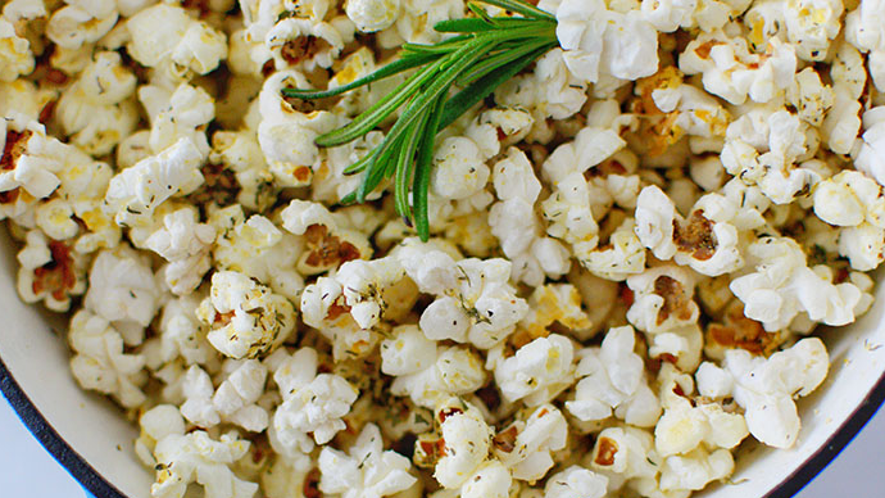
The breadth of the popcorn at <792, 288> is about 20 millimeters.
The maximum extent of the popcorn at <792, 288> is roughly 29 millimeters.
